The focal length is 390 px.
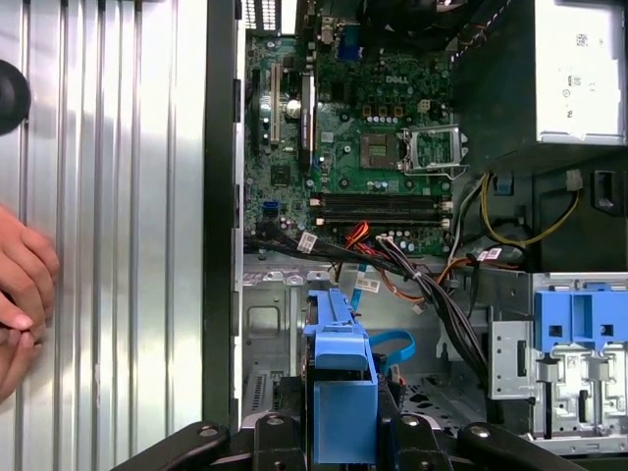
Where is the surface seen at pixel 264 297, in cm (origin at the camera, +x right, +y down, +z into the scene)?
(-5.4, 6.6, 44.0)

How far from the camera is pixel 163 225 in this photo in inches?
17.18

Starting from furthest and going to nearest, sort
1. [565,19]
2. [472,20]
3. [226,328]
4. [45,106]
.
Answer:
[45,106]
[472,20]
[565,19]
[226,328]

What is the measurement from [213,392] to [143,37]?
397 mm

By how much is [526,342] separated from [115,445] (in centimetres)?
43.1

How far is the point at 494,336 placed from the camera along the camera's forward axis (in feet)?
0.98

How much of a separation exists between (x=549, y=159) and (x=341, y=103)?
220mm

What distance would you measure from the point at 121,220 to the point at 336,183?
9.60 inches

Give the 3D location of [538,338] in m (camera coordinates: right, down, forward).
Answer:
(0.174, 0.076, 0.297)

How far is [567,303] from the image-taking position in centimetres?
29.5

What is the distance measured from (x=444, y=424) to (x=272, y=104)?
0.36 metres

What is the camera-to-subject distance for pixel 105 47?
1.428 ft

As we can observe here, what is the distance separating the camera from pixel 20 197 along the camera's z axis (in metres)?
0.42

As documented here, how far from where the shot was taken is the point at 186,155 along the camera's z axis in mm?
440

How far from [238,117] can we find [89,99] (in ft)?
0.86

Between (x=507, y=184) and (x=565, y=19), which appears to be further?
(x=507, y=184)

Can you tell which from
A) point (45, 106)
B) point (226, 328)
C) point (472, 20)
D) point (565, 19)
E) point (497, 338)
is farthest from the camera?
point (45, 106)

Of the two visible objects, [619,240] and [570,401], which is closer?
[570,401]

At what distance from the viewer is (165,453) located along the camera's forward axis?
0.303 ft

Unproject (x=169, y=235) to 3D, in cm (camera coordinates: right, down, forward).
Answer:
(-16.0, -0.4, 43.6)

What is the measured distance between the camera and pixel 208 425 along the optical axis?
0.353ft

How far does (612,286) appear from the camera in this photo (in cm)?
30.6
